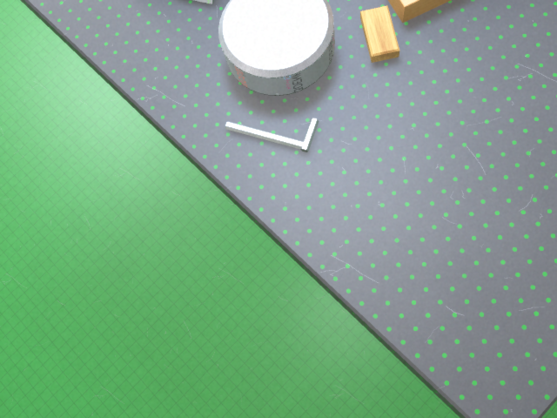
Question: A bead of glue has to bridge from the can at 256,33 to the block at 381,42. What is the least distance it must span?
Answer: 23 millimetres

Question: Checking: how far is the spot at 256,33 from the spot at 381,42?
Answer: 94 millimetres

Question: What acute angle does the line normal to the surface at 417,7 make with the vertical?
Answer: 90°

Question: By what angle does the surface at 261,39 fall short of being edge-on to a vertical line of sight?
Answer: 90°

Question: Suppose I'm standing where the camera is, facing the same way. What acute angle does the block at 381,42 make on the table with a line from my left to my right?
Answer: 80°

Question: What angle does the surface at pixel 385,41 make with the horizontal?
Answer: 0°

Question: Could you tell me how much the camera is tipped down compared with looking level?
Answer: 71°

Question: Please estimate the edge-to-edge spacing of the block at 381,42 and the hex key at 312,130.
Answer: 62 millimetres

